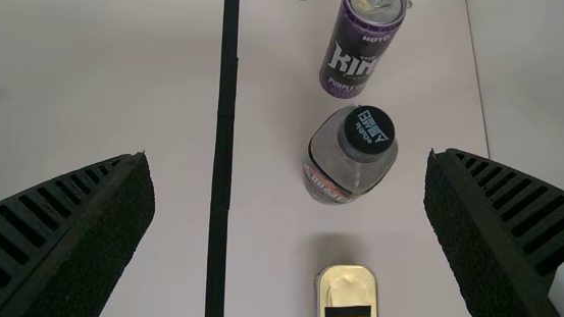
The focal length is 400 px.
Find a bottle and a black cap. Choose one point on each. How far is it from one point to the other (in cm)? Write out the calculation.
Bottle: pixel (354, 148), depth ≈ 28.5 cm
Black cap: pixel (368, 124), depth ≈ 29.1 cm
Gap in the image plane ≈ 2.0 cm
Depth gap = 29.1 - 28.5 = 0.6 cm
Straight-line distance = sqrt(gap in the image plane^2 + depth gap^2) = sqrt(2.0^2 + 0.6^2) = 2.1 cm
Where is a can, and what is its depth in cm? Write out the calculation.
Pixel: (374, 2)
Edges: (334, 27), (389, 45)
Apparent size = sqrt((389 - 334)^2 + (45 - 27)^2) = 58 px
Physical size ≈ 5.2 cm
Distance from the camera = focal length * physical size / apparent size = 400 * 5.2 / 58 = 35.9 cm
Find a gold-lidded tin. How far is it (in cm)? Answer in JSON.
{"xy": [345, 289], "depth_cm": 36.7}
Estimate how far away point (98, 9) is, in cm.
46.7
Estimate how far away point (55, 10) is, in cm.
46.0
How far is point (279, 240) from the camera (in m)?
0.416
